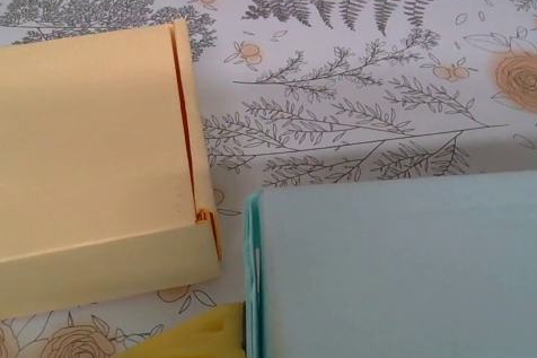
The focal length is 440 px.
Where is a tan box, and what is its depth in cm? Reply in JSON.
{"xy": [51, 174], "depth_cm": 15.0}
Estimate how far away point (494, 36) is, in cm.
25.2
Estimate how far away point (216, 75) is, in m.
0.235
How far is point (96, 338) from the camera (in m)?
0.161
